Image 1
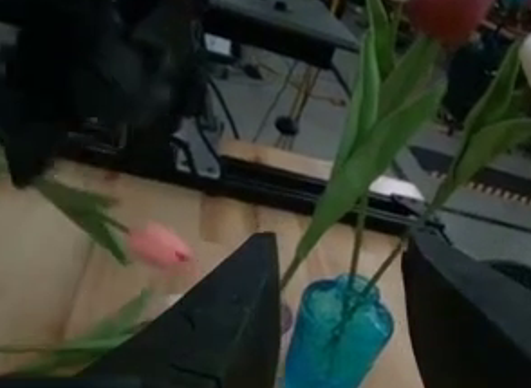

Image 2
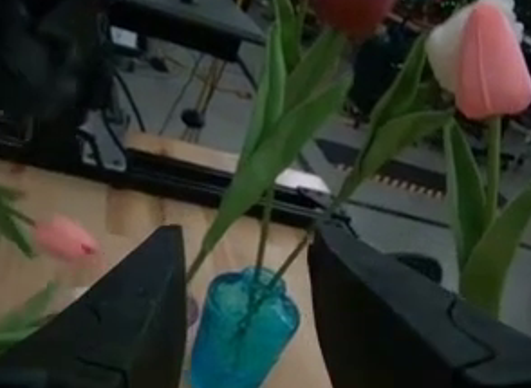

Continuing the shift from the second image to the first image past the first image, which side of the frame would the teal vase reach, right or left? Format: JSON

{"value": "right"}

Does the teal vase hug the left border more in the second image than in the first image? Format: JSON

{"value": "yes"}

